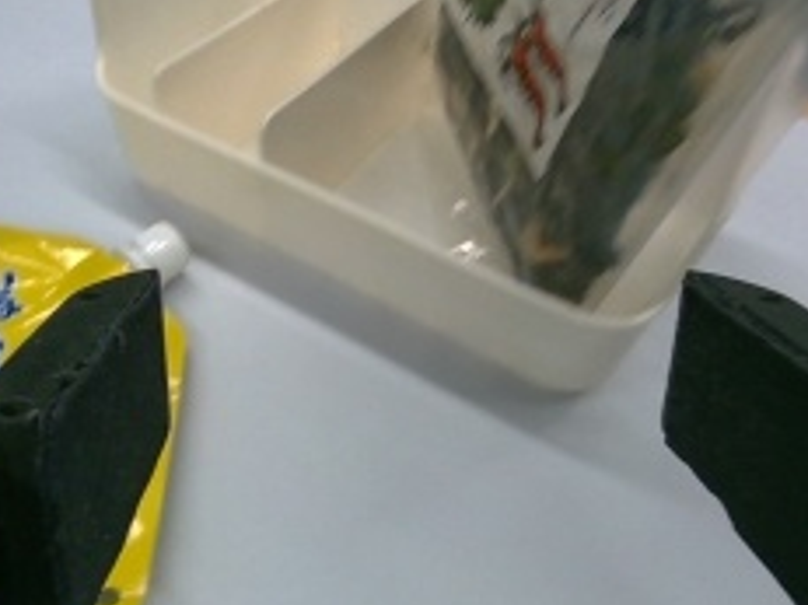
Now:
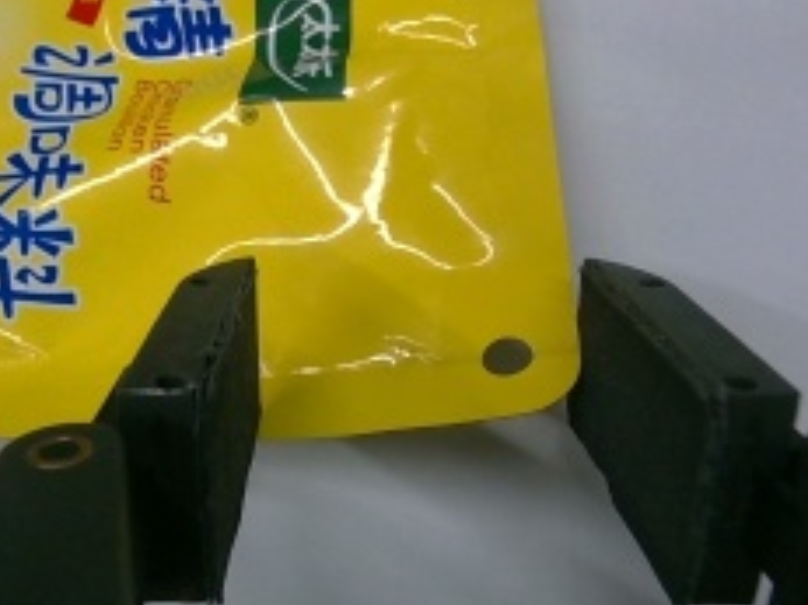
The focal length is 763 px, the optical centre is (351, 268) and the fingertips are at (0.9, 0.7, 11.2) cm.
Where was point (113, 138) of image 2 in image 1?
out of view
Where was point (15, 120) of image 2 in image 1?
out of view
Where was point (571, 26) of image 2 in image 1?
[207, 393]
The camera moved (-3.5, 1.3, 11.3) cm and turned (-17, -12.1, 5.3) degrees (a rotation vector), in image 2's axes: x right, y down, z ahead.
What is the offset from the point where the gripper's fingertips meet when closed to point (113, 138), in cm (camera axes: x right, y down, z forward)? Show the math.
Same point in image 1: out of view, so can't triangulate
Depth ≈ 13.9 cm
Right of the camera = (x - centre x) × depth / focal length = (113 - 351) × 13.9 / 763 = -4.3 cm
Down from the camera = (y - centre y) × depth / focal length = (138 - 268) × 13.9 / 763 = -2.4 cm
From the fingertips = (right, down, depth) - fingertips = (-4.3, -2.4, 13.9) - (0.9, 0.7, 11.2) = (-5.2, -3.1, 2.7) cm
Would the fingertips close on that exact spot? no
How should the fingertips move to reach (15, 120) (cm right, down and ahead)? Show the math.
Same point in image 1: out of view, so can't triangulate
Depth ≈ 14.3 cm
Right of the camera = (x - centre x) × depth / focal length = (15 - 351) × 14.3 / 763 = -6.3 cm
Down from the camera = (y - centre y) × depth / focal length = (120 - 268) × 14.3 / 763 = -2.8 cm
From the fingertips = (right, down, depth) - fingertips = (-6.3, -2.8, 14.3) - (0.9, 0.7, 11.2) = (-7.2, -3.5, 3.1) cm
Would the fingertips close on that exact spot? no
